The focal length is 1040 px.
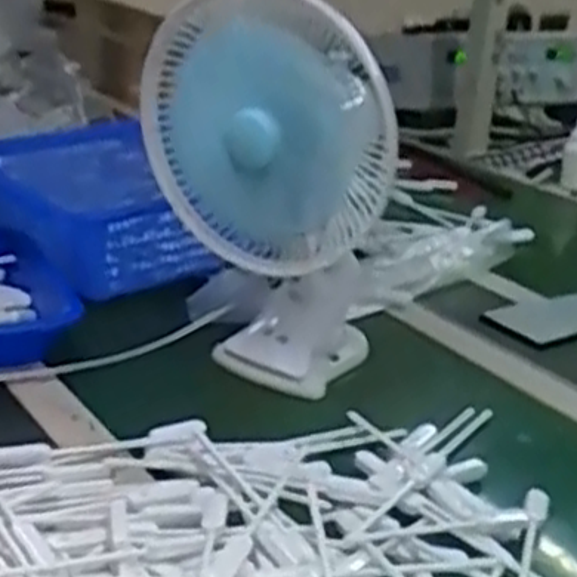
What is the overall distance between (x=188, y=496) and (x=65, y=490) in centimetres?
8.0

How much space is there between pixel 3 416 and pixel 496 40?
1.097m

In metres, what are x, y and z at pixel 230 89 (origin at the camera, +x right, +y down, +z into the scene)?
(-0.046, -0.157, 0.833)

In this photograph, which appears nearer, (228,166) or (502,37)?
(228,166)

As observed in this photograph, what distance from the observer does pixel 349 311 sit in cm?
99.8

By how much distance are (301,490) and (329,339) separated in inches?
9.10

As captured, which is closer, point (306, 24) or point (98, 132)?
point (306, 24)

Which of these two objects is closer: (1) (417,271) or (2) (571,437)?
(2) (571,437)

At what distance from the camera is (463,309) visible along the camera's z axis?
3.521 ft

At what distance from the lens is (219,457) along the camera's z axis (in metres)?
0.726

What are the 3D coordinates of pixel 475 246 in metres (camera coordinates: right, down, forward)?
(0.214, -0.048, 1.186)

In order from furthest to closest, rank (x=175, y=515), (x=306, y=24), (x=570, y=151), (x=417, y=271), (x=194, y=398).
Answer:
(x=570, y=151) > (x=417, y=271) > (x=194, y=398) > (x=306, y=24) > (x=175, y=515)

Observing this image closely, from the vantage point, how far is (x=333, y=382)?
0.889 m

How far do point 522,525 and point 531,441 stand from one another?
150 millimetres

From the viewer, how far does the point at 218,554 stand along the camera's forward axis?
0.598 meters

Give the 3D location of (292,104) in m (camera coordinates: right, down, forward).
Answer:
(0.003, -0.151, 0.862)

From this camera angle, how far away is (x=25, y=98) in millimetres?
1372

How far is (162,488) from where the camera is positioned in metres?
0.660

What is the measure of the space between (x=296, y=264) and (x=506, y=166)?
0.926 m

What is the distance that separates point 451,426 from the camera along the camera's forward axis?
2.660 ft

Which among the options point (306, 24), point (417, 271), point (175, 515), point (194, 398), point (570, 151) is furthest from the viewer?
point (570, 151)

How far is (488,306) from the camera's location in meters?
1.085

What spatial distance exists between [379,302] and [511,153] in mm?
760
